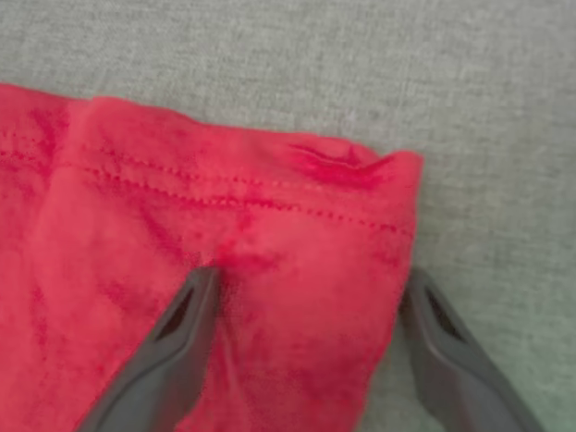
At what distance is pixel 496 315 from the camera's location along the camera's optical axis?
91 millimetres

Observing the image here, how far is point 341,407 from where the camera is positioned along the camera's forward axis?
87 millimetres

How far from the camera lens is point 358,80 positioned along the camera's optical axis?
0.371 feet

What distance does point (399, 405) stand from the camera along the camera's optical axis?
8.6 centimetres

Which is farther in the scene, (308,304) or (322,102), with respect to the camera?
(322,102)

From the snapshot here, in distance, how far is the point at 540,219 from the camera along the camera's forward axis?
9.6 cm

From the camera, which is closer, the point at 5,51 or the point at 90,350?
the point at 90,350

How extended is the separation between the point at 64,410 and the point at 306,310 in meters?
0.06

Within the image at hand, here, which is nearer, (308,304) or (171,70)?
(308,304)

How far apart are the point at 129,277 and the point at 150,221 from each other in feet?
0.04

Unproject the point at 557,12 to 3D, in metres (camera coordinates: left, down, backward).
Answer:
(-0.065, -0.049, -0.109)

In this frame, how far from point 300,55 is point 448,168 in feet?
0.15

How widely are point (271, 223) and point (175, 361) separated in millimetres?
35

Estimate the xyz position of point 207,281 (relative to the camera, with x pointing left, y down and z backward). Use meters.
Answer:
(0.017, 0.013, -0.092)

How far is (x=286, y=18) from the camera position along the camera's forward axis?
0.399ft

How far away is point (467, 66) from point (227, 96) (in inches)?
2.32

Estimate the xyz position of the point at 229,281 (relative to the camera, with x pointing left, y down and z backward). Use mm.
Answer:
(13, 14, -96)

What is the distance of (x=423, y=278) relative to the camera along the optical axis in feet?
0.30

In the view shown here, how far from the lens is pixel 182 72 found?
0.399 feet

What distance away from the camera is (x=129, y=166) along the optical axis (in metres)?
0.11
